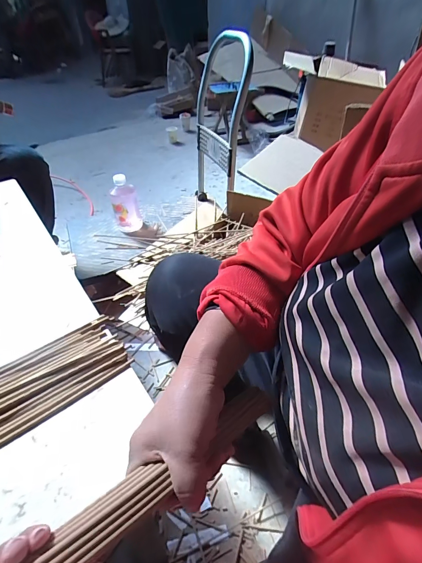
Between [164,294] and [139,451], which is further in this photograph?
[164,294]

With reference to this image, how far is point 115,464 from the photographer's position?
0.321 metres

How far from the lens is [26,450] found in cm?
33.4

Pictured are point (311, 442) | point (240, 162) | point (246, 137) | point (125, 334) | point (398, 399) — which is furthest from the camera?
point (246, 137)

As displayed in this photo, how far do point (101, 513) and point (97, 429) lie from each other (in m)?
0.141

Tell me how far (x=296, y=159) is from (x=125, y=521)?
2.659ft

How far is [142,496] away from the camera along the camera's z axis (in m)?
0.228

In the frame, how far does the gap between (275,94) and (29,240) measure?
210.5 cm

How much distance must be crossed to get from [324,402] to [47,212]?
1.026 metres

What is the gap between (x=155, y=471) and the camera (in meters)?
0.241

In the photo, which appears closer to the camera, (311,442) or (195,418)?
(311,442)

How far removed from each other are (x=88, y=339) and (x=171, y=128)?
6.341 ft

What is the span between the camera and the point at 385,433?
0.590 ft

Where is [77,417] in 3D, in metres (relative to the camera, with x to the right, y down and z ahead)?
(-0.146, 0.149, 0.356)

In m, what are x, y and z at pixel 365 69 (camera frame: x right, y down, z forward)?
(0.713, -0.978, 1.496)

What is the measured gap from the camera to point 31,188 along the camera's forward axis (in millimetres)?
927

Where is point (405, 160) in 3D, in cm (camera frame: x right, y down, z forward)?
(10.7, -6.7, 17.8)

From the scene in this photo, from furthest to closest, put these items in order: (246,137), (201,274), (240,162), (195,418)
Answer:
(246,137)
(240,162)
(201,274)
(195,418)

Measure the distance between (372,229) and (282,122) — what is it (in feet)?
7.381

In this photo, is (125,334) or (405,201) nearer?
(405,201)

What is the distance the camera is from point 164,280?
0.540 meters

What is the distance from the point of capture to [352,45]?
1.931 metres

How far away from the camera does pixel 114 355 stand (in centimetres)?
40.5
